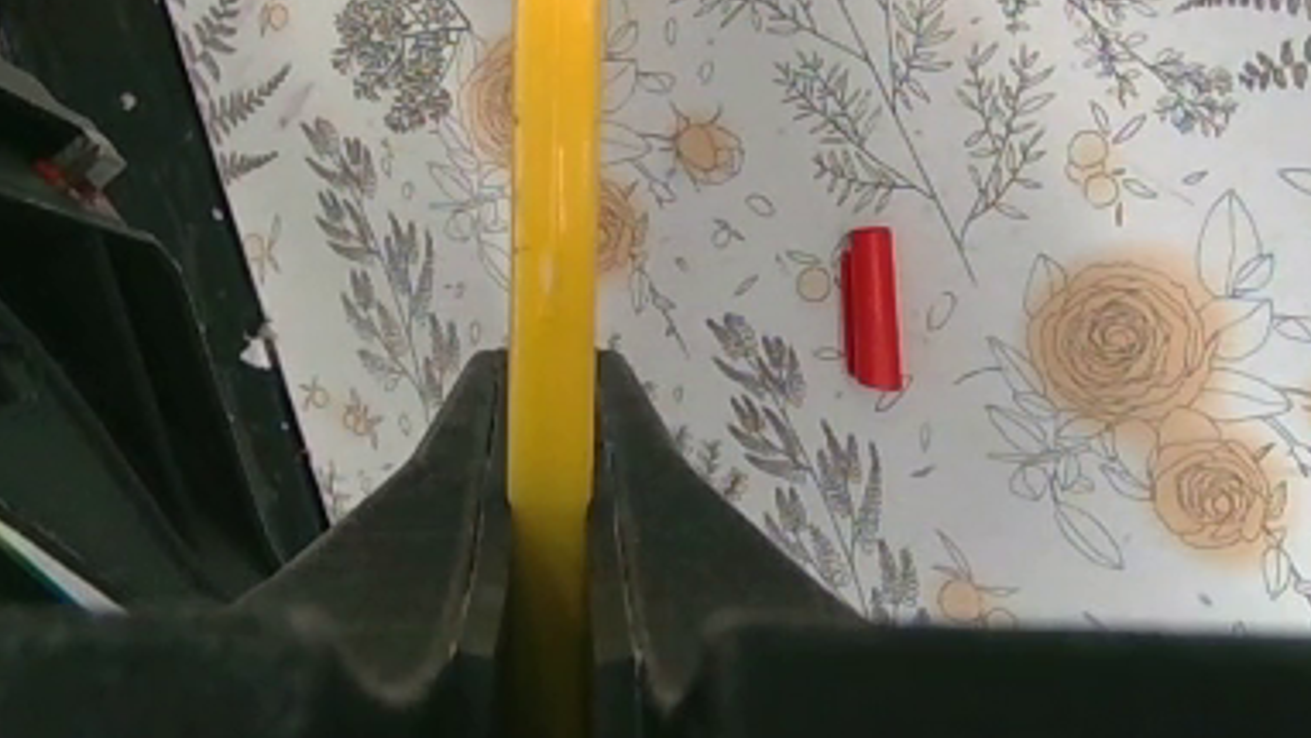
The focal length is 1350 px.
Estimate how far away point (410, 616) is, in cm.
7.8
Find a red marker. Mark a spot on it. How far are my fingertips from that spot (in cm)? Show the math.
Where the fingertips would meet: pixel (554, 381), depth ≈ 14.9 cm
Red marker: pixel (866, 262), depth ≈ 34.9 cm
Forward = object depth - fingertip depth = 34.9 - 14.9 = 20.0 cm
Right of the fingertips ≈ 7.9 cm
Down from the fingertips ≈ -0.5 cm
Distance = √(forward² + right² + down²) = √(20.0² + 7.9² + (-0.5)²) = 21.5 cm
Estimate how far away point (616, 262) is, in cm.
38.1
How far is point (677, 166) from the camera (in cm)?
37.5
